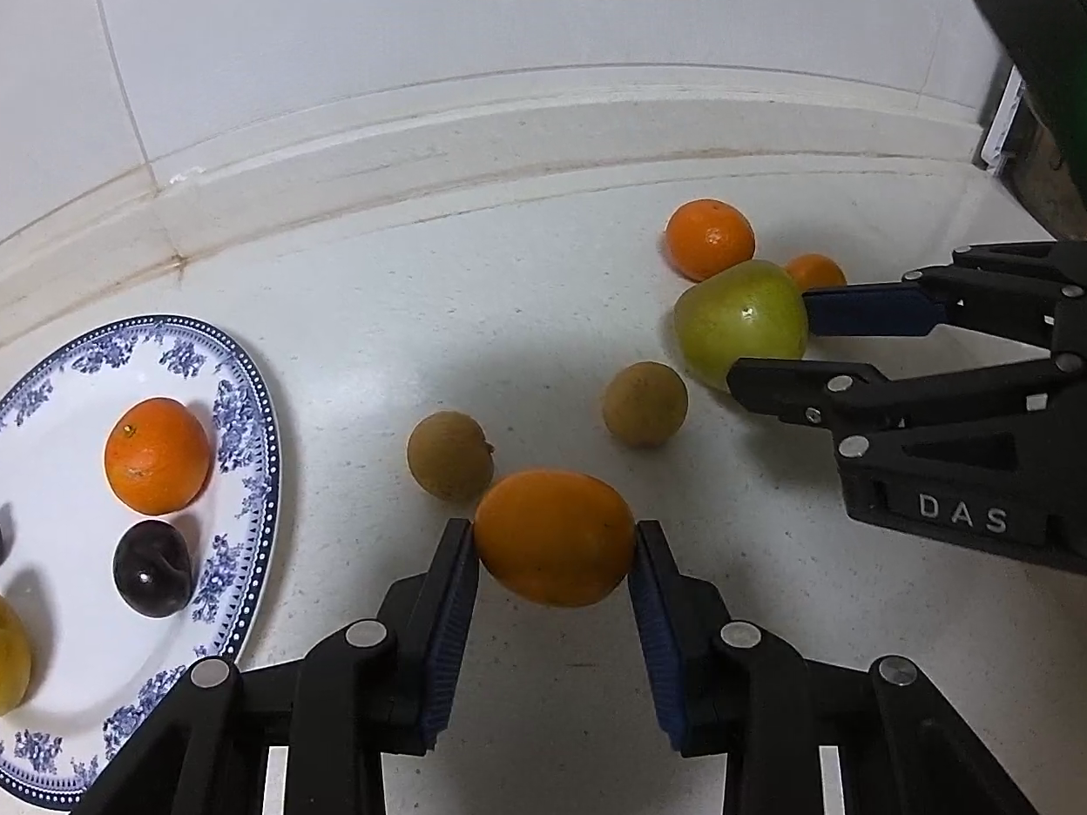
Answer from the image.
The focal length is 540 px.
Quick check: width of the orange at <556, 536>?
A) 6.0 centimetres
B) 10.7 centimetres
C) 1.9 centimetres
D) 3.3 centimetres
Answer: D
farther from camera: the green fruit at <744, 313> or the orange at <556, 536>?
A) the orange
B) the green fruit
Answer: B
